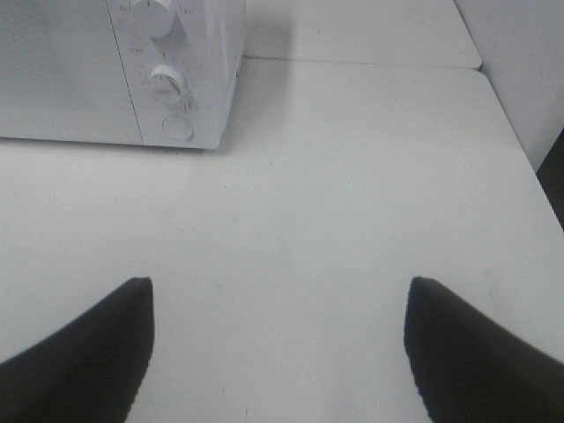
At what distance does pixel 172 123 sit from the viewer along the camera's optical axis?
1.682 ft

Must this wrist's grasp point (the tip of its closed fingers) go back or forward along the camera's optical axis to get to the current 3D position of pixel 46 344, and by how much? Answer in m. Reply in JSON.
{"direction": "back", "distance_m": 0.039}

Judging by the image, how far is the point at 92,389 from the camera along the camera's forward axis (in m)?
0.082

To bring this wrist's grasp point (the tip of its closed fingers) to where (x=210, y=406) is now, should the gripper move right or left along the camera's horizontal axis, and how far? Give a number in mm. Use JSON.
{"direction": "left", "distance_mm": 58}

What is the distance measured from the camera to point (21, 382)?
0.227 feet

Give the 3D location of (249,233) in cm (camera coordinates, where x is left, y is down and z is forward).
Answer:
(3.5, 4.1, 47.3)

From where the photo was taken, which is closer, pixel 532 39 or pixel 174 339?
pixel 174 339

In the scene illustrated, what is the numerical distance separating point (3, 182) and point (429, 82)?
60.2cm

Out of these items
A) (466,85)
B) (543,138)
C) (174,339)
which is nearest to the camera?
(174,339)

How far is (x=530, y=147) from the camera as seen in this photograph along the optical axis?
0.576 metres

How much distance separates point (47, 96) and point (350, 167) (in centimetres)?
35.9

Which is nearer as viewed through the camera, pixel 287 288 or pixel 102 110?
pixel 287 288

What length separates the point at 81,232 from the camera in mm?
469

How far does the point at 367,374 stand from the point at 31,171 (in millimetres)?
440

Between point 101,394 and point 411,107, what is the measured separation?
2.039ft

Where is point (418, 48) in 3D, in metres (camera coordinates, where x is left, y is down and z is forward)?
(-0.232, -0.251, 0.759)

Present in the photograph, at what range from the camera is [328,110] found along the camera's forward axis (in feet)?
2.069

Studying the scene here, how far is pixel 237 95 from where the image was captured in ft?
2.128

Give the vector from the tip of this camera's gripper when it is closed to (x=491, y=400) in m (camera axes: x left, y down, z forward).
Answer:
(-0.037, 0.006, -0.040)

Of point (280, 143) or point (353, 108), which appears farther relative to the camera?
point (353, 108)

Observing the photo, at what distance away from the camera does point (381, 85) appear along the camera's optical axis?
0.678 m

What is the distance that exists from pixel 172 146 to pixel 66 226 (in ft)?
0.486

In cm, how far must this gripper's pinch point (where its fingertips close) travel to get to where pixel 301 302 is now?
30.6

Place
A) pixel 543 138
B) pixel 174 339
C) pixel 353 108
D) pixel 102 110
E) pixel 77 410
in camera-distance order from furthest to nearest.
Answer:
pixel 353 108 > pixel 543 138 > pixel 102 110 > pixel 174 339 > pixel 77 410

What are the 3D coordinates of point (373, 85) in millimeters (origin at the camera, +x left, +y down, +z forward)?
(-140, -169, 680)

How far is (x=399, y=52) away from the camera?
0.748 m

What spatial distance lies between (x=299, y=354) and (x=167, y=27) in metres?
0.318
